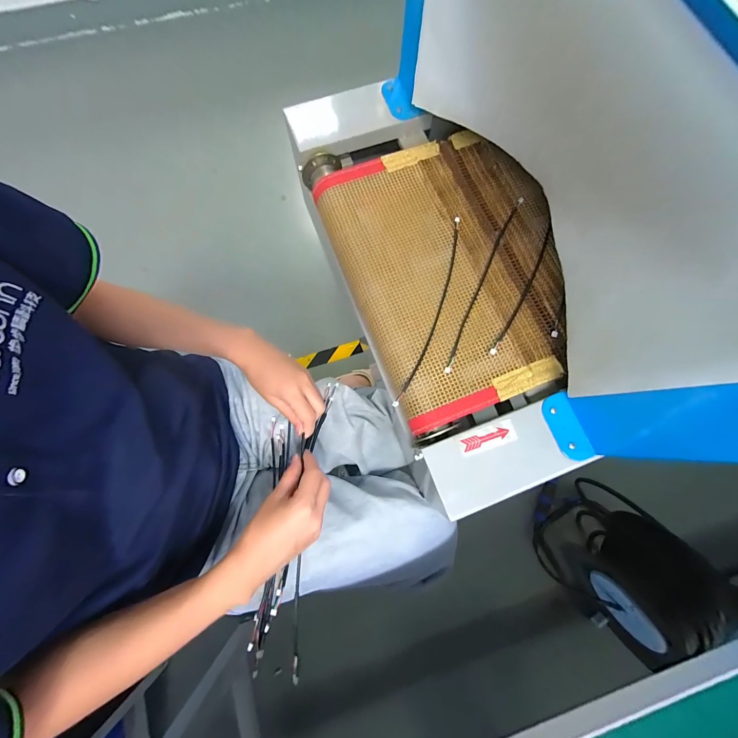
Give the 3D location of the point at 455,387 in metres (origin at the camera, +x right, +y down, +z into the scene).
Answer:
(0.108, 0.023, 0.394)

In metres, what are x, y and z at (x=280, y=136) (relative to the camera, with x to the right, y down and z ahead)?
(-0.494, -1.290, 1.749)

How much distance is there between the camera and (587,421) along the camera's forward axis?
35.6 cm

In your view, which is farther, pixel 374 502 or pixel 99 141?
pixel 99 141

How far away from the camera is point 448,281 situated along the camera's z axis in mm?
432

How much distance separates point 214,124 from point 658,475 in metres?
2.42

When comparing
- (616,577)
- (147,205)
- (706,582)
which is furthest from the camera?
(147,205)

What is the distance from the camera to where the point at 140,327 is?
0.35 metres

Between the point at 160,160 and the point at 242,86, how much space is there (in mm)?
615

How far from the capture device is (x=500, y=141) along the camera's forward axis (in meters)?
0.41

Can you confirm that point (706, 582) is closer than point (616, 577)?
Yes

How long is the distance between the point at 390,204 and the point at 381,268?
107 mm

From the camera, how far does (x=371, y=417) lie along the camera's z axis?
1.740 ft

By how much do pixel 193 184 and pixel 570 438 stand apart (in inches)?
89.38

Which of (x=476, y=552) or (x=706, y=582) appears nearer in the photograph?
(x=706, y=582)

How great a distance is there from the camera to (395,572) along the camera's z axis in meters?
0.47

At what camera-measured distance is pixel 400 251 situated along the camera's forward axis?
0.45 metres

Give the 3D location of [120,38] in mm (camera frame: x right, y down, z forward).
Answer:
(-1145, -1520, 1450)

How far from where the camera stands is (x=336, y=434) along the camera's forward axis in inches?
19.01

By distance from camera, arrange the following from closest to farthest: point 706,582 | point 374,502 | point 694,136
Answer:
point 694,136 → point 374,502 → point 706,582

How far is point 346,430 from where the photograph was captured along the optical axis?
48.9 cm

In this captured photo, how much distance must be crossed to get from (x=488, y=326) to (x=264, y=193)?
6.439 feet

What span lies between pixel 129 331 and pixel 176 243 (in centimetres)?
203.5
